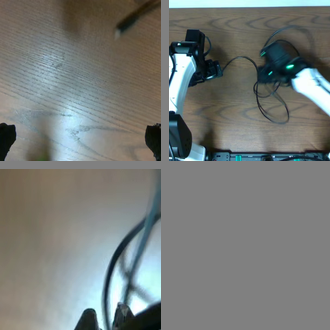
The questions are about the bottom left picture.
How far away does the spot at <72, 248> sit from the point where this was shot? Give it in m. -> 0.255 meters
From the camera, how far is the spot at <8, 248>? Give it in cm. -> 28.3 centimeters
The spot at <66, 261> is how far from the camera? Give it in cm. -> 25.9 centimeters
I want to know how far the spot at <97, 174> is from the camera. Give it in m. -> 0.235 meters
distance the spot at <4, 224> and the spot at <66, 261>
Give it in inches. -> 2.8 inches
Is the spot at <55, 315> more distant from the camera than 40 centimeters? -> no
